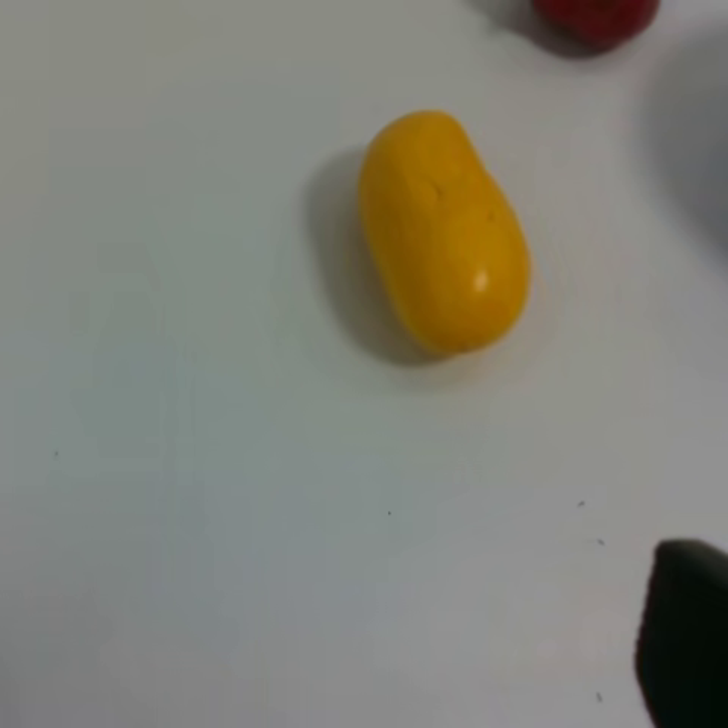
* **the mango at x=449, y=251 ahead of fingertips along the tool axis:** 9.6 inches
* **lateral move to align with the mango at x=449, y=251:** Right by 3.0 inches
